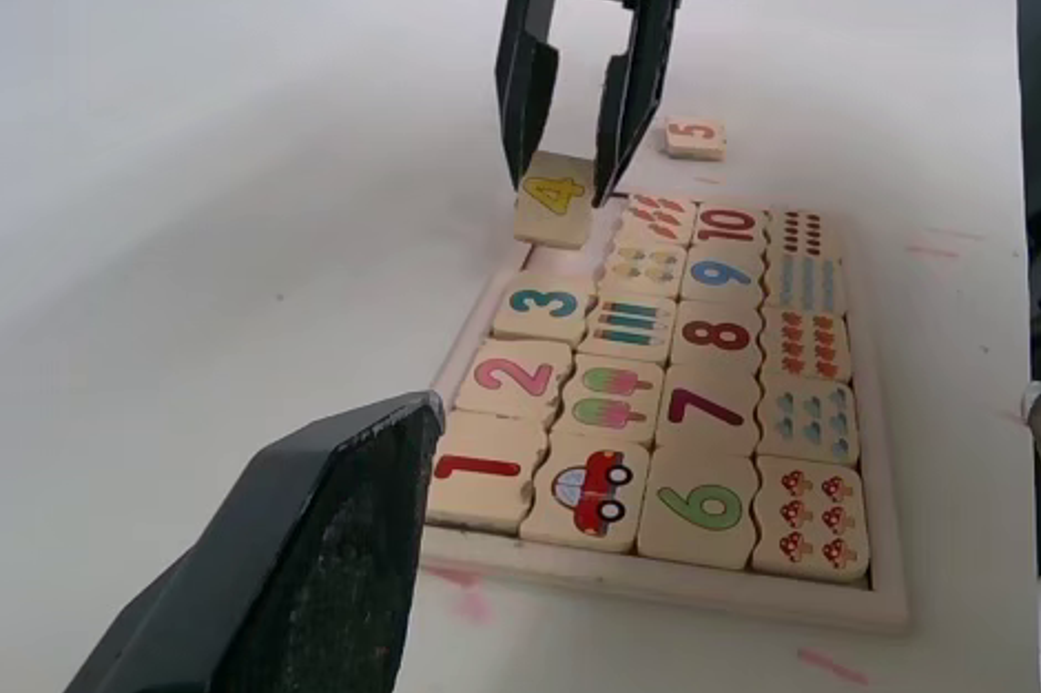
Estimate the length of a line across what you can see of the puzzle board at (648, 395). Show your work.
True size: about 13.0 cm
Edges: (441, 369), (885, 425)
Size in pixels = sqrt((885 - 441)^2 + (425 - 369)^2) = 448 px
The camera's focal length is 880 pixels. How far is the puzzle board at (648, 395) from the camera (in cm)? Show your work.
Distance = focal length * true size / size in pixels = 880 * 13.0 / 448 = 25.5 cm
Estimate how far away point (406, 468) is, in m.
0.092
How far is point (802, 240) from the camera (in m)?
0.334
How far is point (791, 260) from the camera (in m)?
0.321
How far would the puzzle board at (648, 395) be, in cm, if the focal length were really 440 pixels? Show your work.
Distance = focal length * true size / size in pixels = 440 * 13.0 / 448 = 12.8 cm
